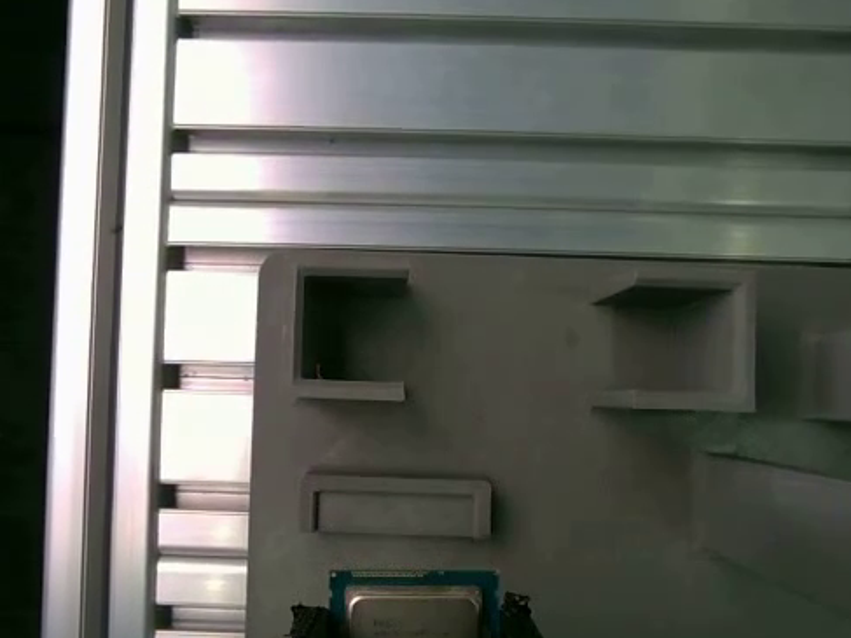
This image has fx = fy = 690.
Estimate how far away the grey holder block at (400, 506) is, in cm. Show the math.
Real size ≈ 5.8 cm
Opposite edges: (301, 502), (490, 510)
Apparent size = √((490 - 301)² + (510 - 502)²) = 189 px
Distance = focal length × real size / apparent size = 690 × 5.8 / 189 = 21.2 cm
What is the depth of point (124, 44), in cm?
23.8
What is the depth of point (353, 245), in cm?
23.2
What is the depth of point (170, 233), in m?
0.233
